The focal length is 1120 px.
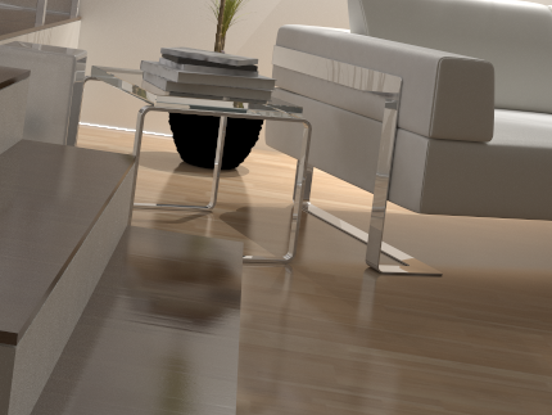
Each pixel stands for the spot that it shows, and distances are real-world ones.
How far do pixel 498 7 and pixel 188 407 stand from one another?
243 centimetres

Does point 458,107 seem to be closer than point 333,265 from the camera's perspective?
Yes

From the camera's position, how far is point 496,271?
3.24 metres

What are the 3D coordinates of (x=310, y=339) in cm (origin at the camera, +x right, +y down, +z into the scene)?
(6, 26, 240)

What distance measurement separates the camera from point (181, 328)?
6.04ft

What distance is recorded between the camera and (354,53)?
10.3 ft

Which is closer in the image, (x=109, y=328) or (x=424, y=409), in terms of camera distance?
(x=109, y=328)

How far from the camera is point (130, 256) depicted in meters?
2.21

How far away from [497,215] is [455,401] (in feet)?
2.85

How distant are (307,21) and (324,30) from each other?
4.28ft

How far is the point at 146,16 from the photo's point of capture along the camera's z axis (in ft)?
15.2

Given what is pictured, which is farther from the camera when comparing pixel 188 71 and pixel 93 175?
pixel 188 71

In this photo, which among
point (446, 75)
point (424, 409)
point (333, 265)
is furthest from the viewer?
point (333, 265)

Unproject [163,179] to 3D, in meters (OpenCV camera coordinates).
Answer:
(-0.37, -0.09, 3.81)

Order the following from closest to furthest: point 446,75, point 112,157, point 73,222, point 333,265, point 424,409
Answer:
point 73,222, point 424,409, point 112,157, point 446,75, point 333,265

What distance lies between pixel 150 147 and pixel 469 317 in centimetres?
195

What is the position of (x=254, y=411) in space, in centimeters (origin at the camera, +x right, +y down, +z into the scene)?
(-4, 33, 198)

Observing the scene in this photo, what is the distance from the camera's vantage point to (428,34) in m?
3.50

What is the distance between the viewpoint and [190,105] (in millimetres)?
2748

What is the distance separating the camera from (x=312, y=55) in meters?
3.33

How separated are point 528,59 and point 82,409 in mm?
2531

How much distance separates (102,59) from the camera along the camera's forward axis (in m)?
4.66

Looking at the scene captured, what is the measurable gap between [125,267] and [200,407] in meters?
0.63
